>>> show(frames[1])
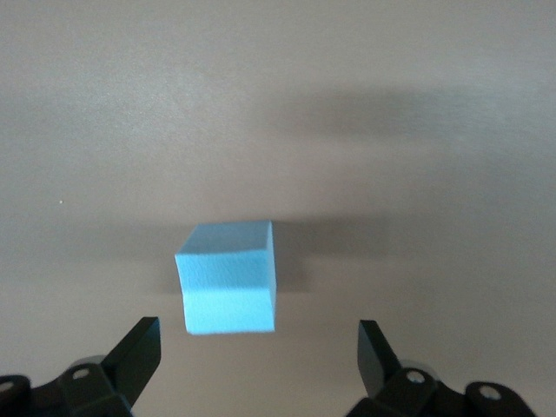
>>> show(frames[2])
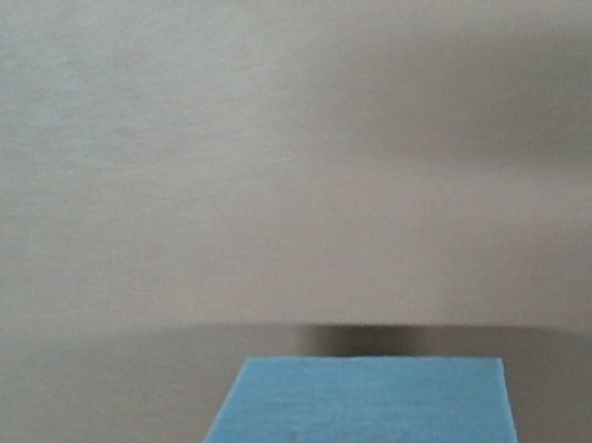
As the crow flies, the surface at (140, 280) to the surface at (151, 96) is five centimetres.
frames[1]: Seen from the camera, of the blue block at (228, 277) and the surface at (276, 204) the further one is the surface at (276, 204).
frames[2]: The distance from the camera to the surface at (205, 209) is nineteen centimetres.
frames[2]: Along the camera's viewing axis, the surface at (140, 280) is twenty centimetres out.
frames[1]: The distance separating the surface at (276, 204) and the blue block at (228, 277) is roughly seven centimetres.
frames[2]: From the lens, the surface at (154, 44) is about nineteen centimetres away.
